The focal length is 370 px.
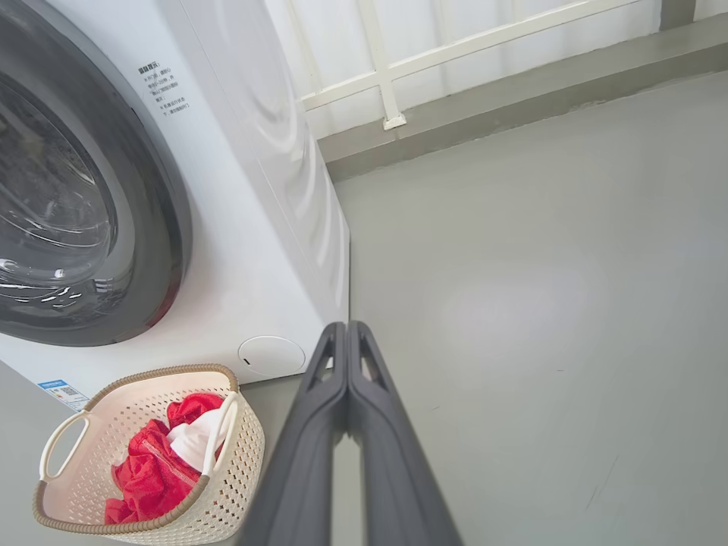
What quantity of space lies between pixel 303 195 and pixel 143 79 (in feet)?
1.004

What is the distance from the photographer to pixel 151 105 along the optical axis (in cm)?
37.4

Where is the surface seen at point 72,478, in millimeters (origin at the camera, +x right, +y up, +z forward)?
(-451, -318, 507)

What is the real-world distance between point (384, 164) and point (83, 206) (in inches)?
38.54

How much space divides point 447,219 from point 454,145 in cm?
44.2

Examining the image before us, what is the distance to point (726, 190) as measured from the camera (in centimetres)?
75.0

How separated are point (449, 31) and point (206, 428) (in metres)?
1.346

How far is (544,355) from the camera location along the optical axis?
0.586m

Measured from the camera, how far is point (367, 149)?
126.3cm

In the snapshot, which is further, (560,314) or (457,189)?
(457,189)

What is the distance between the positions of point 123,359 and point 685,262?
3.224ft

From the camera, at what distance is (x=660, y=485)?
1.352ft

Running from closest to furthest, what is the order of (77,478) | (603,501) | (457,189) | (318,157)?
(603,501), (77,478), (318,157), (457,189)

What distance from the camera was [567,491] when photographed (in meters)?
0.429

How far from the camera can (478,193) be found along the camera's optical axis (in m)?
1.007

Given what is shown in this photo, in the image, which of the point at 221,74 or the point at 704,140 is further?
the point at 704,140

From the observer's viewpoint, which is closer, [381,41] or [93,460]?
[93,460]

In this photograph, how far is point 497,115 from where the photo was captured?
120.7cm

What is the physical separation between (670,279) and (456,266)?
355 millimetres

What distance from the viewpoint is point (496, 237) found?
84.5cm

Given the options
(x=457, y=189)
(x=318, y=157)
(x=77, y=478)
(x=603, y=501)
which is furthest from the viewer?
(x=457, y=189)

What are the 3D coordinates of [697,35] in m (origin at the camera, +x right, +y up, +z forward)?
(1.000, 0.715, 1.181)

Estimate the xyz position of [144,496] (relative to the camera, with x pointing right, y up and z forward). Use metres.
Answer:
(-0.303, -0.309, 0.463)
